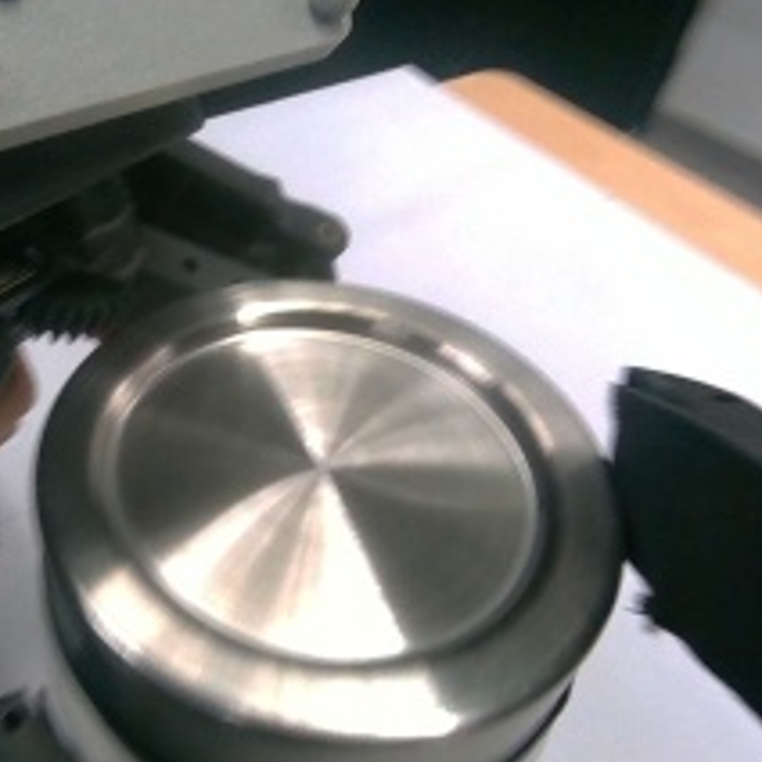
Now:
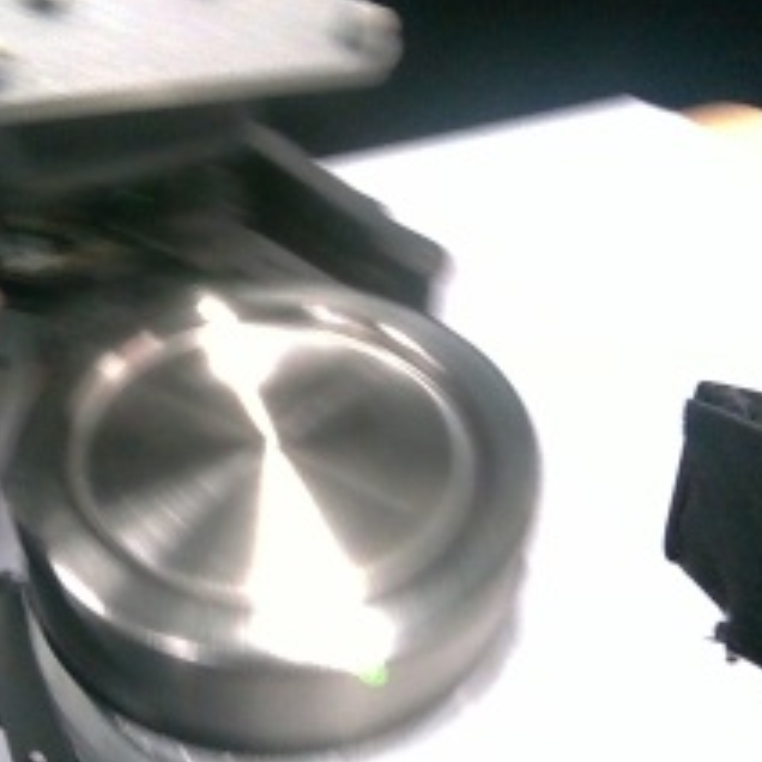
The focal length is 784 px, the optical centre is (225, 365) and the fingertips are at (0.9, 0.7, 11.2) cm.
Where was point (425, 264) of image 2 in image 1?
[330, 240]
